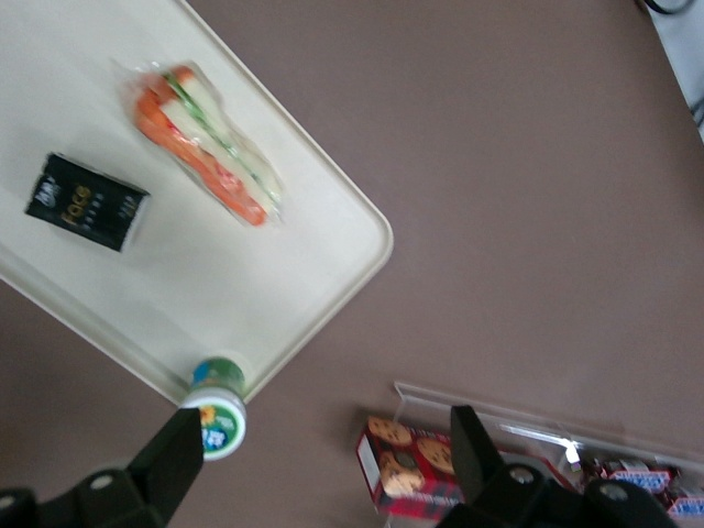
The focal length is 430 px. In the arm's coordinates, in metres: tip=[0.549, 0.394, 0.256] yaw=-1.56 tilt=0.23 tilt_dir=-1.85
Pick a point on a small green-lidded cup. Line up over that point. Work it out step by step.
Small green-lidded cup: at (213, 404)
Where the gripper would land: (286, 269)
Error right in the picture ≈ -0.066 m
Error up in the picture ≈ -0.087 m
Picture right, in the arm's axes = (cos(yaw), sin(yaw)) = (cos(-1.56), sin(-1.56)) = (0.011, -1.000)
Picture up, in the arm's axes = (-sin(yaw), cos(yaw)) = (1.000, 0.011)
Move = error right × picture right + error up × picture up = -0.066 × (0.011, -1.000) + (-0.087) × (1.000, 0.011) = (-0.088, 0.065) m
Goal = tip + move = (0.549, 0.394) + (-0.088, 0.065) = (0.461, 0.459) m
Distance to move = √((-0.088)² + 0.065²) = 0.109 m
Already lined up (within 0.02 m)? 0.109 ≥ 0.02, so no
